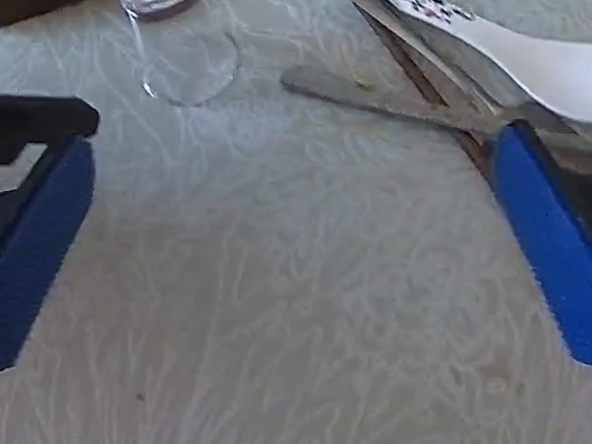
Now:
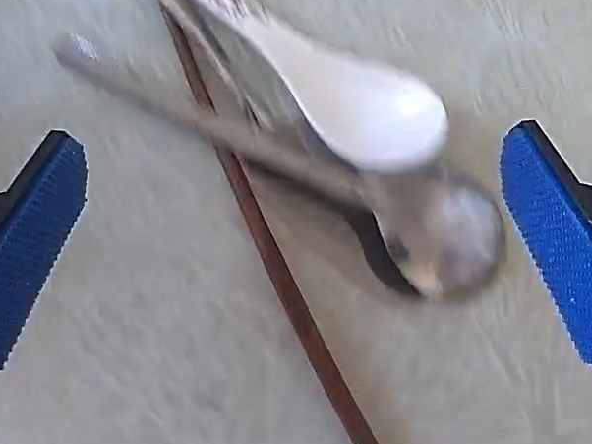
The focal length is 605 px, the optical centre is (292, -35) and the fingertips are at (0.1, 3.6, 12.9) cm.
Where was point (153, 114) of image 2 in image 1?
[390, 119]
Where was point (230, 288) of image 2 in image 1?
[495, 262]
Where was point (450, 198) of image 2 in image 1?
out of view
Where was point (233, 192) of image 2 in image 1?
[481, 173]
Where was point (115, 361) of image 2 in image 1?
[398, 352]
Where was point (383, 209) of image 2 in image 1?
out of view
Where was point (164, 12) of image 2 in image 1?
[377, 29]
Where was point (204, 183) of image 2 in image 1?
[451, 171]
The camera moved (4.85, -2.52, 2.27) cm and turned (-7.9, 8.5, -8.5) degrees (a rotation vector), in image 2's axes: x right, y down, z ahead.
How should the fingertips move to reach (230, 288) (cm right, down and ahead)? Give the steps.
Match in image 1: (495, 262)
Lens distortion: too large to triangulate
Estimated depth ≈ 18.1 cm
Right of the camera ≈ -2.1 cm
Down from the camera ≈ 10.8 cm
From the fingertips = (right, down, depth) − fingertips = (-2.1, 10.8, 18.1) − (0.1, 3.6, 12.9) = (-2.2, 7.2, 5.2) cm
Would closing now pinch that exact spot? no
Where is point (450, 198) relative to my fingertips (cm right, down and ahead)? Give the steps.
Match in image 1: out of view, so can't triangulate
Estimated depth ≈ 21.0 cm
Right of the camera ≈ 5.9 cm
Down from the camera ≈ 8.8 cm
From the fingertips = (right, down, depth) − fingertips = (5.9, 8.8, 21.0) − (0.1, 3.6, 12.9) = (5.8, 5.2, 8.1) cm
Would closing now pinch that exact spot? no
